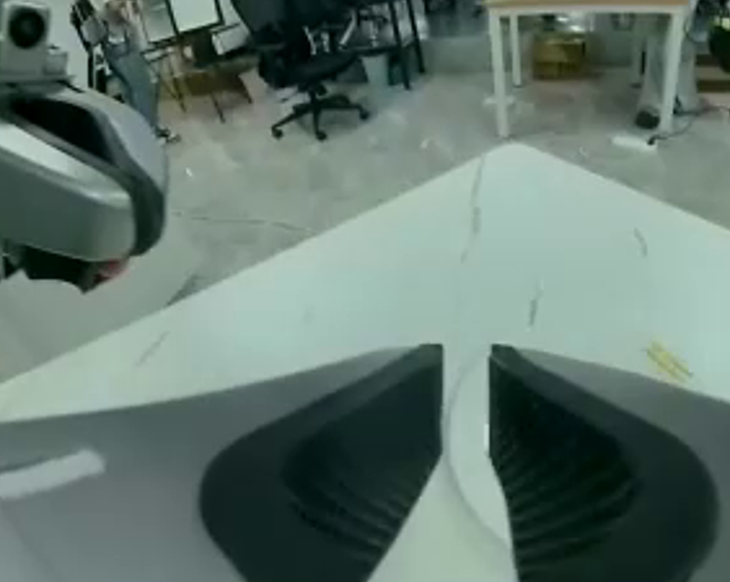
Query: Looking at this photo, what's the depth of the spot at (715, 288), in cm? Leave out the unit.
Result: 23.5
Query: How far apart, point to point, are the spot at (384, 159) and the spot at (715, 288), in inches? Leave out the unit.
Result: 84.1
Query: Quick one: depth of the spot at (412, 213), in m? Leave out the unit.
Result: 0.413
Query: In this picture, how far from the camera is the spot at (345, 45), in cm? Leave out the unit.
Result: 300.4
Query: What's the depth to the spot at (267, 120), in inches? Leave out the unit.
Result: 123.9
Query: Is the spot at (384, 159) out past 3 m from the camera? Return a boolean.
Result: False
